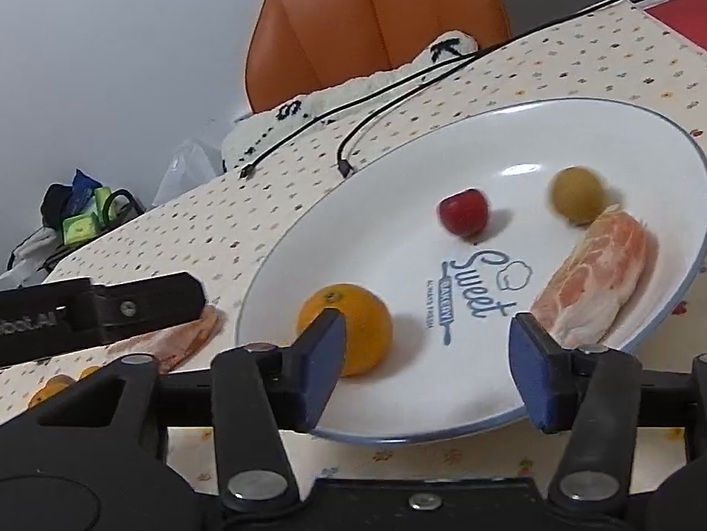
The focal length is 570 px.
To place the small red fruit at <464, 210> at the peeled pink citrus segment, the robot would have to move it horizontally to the right in the image.
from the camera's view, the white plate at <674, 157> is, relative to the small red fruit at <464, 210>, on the right.
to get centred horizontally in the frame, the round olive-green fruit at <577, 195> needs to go left.
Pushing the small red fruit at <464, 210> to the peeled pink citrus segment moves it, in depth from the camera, closer
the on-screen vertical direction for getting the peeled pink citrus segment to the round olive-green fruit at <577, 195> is up
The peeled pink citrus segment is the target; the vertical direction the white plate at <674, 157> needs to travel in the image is down.
